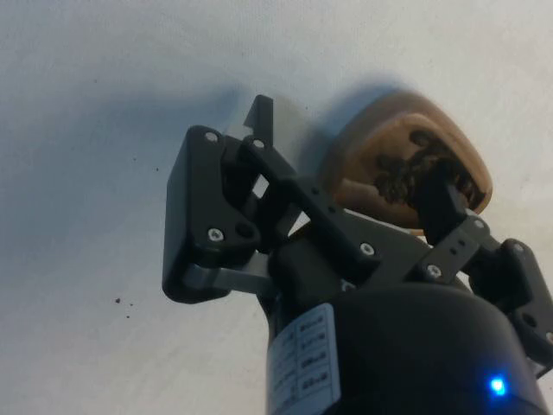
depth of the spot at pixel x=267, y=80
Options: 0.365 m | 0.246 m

0.246 m

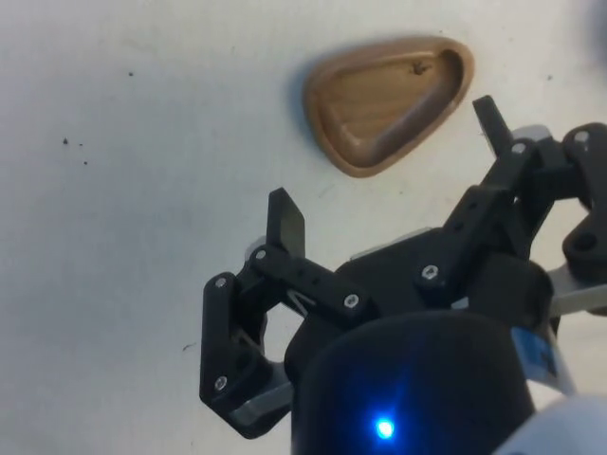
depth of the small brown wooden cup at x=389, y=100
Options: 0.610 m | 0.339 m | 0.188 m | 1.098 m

0.339 m

